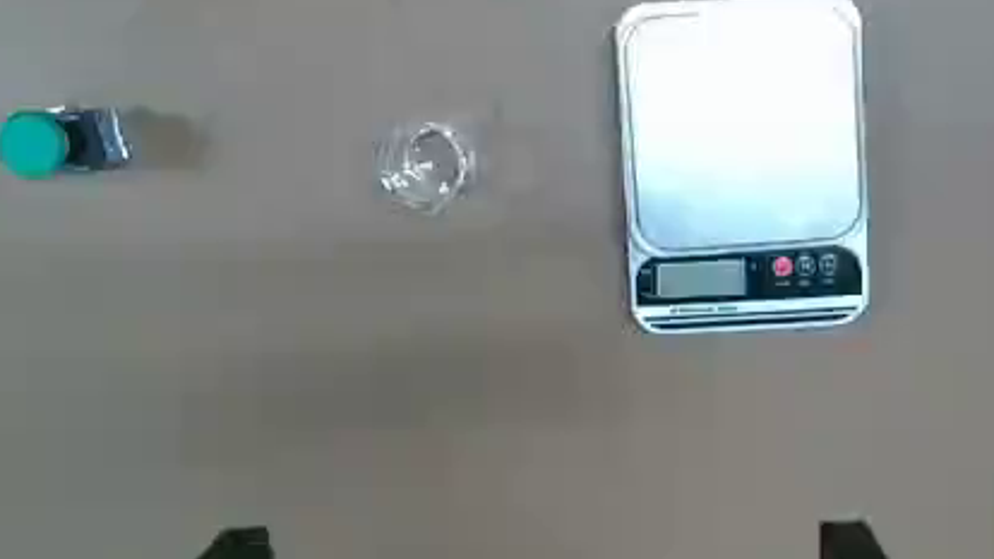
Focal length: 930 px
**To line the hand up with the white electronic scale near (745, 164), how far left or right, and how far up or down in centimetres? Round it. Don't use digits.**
right nine centimetres; up three centimetres

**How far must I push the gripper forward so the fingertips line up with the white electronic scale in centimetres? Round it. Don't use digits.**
forty-one centimetres

